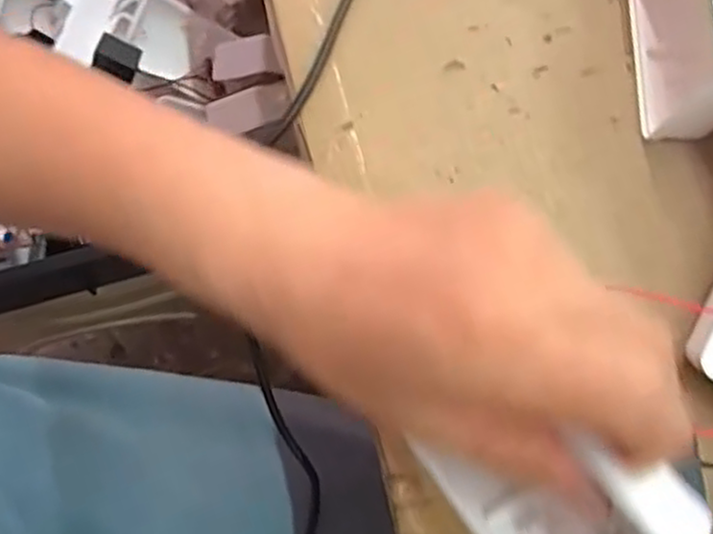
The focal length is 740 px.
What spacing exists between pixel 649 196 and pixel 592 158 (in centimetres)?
2.8

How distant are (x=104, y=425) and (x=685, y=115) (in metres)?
0.353

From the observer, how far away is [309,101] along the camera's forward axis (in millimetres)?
321

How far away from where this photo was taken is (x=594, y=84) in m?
0.334

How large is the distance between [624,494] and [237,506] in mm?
319

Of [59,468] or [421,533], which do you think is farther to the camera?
[59,468]

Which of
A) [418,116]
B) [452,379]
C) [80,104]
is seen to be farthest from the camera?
[418,116]

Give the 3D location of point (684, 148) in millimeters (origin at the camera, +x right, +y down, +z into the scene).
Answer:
(143, -52, 327)

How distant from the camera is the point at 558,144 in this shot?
32.4 centimetres

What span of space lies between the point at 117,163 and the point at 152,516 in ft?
0.934

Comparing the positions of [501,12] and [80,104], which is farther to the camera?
[501,12]

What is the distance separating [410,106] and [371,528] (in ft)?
0.945

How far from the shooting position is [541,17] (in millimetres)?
342

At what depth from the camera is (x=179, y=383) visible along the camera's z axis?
1.516 ft

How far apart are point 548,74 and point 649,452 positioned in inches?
7.84

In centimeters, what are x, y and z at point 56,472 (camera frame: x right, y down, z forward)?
(-17.5, 11.9, 42.5)

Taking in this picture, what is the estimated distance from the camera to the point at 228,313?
0.743ft

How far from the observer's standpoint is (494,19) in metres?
0.339

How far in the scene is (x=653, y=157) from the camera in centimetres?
32.5

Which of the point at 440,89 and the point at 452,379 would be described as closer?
the point at 452,379

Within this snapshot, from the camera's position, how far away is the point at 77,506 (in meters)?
0.427

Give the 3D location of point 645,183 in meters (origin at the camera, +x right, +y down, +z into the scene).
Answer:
(0.124, -0.036, 0.322)

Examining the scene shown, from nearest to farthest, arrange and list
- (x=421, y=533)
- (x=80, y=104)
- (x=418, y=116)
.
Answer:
(x=80, y=104), (x=421, y=533), (x=418, y=116)
